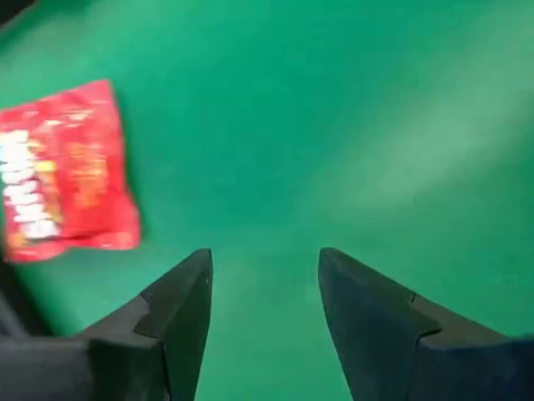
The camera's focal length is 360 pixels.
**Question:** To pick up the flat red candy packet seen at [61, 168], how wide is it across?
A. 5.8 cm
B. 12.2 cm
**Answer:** A. 5.8 cm

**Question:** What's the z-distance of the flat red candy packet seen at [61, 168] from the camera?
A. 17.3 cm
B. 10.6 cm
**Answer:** A. 17.3 cm

